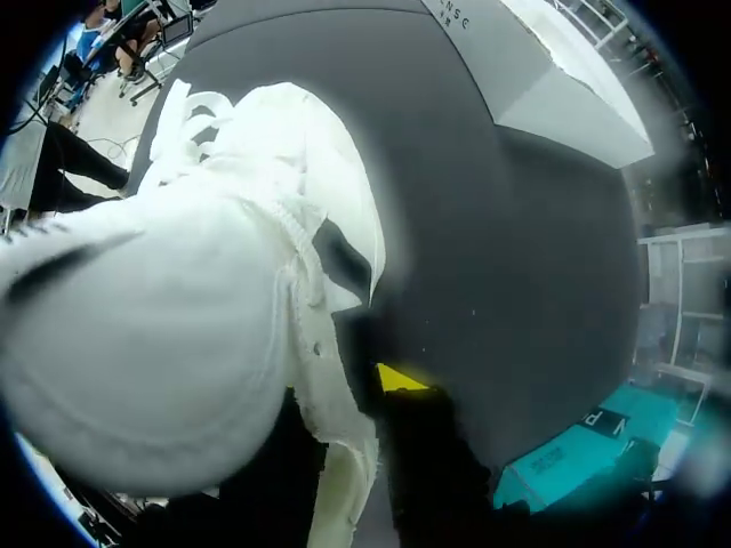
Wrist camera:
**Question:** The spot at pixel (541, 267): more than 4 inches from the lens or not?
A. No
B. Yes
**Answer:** B.

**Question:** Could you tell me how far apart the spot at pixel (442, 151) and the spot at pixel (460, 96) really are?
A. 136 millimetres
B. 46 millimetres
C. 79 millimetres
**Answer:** C.

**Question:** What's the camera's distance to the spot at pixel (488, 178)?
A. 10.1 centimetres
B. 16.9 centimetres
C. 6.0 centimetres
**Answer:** B.

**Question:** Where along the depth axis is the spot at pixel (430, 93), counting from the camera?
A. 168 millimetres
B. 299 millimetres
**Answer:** A.

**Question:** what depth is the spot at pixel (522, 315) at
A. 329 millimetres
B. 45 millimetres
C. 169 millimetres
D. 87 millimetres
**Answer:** C.

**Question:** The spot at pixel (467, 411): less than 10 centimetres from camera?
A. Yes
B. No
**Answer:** B.

